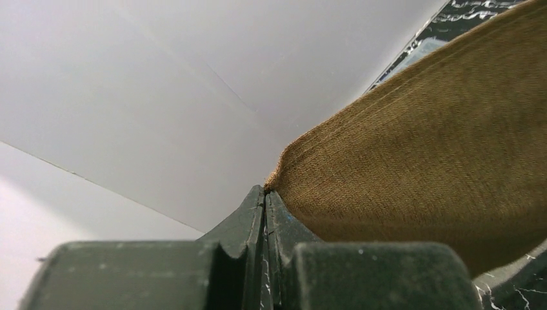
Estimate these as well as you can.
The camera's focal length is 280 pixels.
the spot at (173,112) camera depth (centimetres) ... 72
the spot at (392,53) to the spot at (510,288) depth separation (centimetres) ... 45
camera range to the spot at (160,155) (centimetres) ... 75
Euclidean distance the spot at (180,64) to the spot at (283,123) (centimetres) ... 34
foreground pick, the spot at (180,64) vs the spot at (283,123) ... spot at (180,64)
